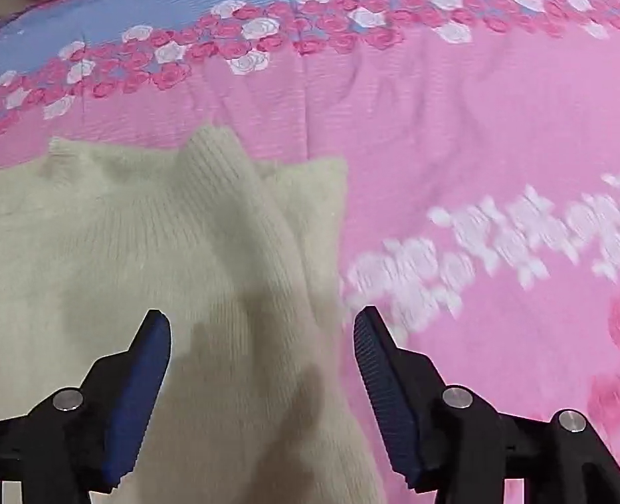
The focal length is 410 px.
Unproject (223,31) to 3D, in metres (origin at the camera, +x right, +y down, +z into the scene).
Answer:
(-0.080, -0.213, 0.352)

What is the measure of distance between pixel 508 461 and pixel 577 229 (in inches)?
8.22

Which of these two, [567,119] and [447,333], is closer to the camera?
[447,333]

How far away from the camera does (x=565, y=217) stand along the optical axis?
226mm

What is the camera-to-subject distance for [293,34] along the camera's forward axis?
338mm

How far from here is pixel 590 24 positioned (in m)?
0.330

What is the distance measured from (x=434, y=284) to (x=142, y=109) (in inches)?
10.32

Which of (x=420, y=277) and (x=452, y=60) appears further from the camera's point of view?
(x=452, y=60)

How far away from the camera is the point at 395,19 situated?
335 millimetres

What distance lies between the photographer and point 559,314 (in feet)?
0.657

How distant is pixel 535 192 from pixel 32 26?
0.650 metres

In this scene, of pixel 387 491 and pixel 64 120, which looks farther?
pixel 64 120

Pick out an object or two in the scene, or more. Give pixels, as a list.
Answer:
- small cream knitted garment [102, 302]

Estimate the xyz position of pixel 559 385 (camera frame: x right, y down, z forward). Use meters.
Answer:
(0.134, 0.073, 0.182)

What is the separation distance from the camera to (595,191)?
23.3cm

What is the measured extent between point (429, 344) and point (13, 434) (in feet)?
0.609

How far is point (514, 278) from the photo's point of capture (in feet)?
0.698

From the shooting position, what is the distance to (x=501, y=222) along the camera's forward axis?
0.751 ft
